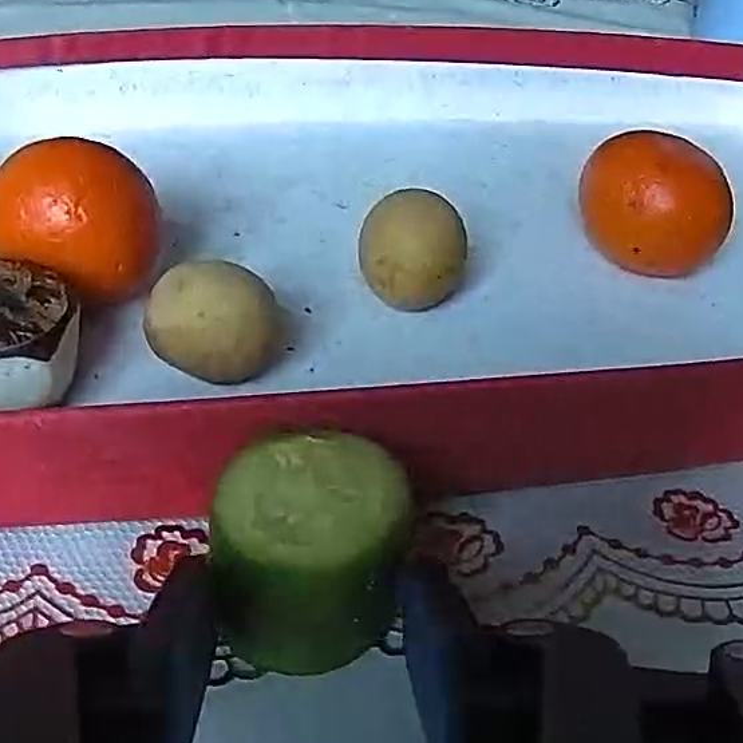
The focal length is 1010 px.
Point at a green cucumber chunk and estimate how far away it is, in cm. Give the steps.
Pixel: (316, 516)
Edges: (210, 553), (404, 553)
Span in the image = 404 - 210 = 194 px
True span ≈ 2.9 cm
Depth = focal length * true span / span in the image = 1010 * 2.9 / 194 = 15.1 cm
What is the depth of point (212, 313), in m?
0.211
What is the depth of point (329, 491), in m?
0.149
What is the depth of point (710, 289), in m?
0.266
